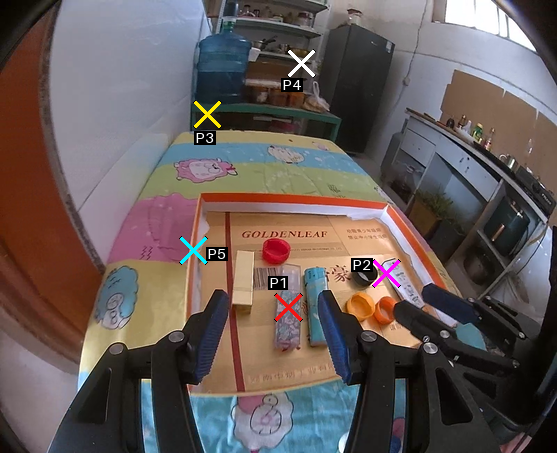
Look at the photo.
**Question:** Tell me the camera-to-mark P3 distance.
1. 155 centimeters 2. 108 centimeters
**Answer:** 1.

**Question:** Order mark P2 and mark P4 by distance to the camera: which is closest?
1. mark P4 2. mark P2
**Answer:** 2.

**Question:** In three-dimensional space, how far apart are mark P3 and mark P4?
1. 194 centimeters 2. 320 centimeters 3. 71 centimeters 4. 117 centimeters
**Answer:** 4.

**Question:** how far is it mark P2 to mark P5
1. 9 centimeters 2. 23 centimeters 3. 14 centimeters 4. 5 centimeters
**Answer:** 2.

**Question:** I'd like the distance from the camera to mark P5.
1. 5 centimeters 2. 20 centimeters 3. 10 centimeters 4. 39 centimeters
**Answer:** 2.

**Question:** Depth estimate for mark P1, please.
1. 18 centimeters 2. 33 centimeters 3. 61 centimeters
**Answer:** 1.

